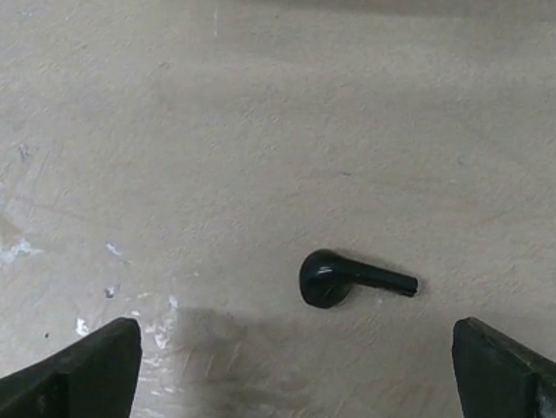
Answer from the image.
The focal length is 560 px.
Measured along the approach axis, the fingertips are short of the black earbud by 1.6 cm.
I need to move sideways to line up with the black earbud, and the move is 0.9 cm to the right.
